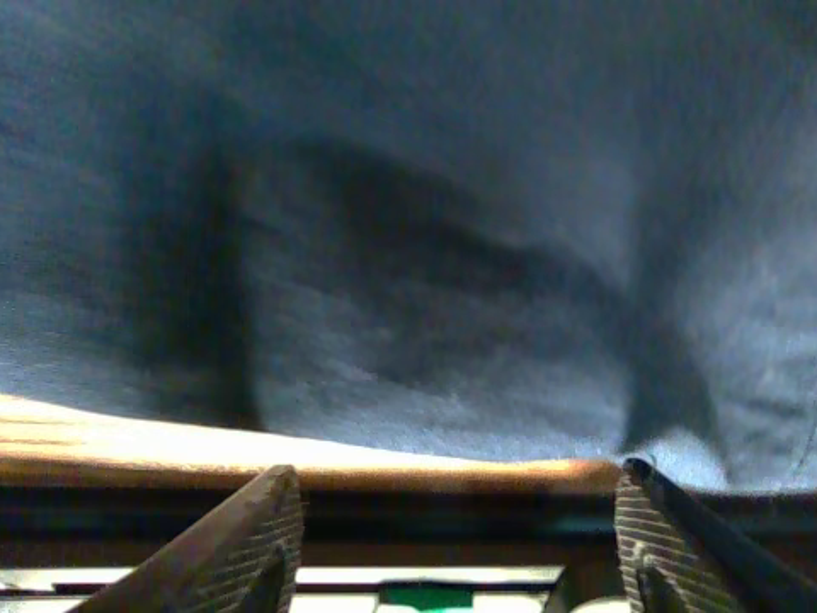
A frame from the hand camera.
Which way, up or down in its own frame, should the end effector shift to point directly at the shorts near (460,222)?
up

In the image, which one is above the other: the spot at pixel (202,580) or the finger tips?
the finger tips

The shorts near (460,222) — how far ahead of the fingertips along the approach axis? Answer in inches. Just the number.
0.3

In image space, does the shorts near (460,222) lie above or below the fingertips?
above

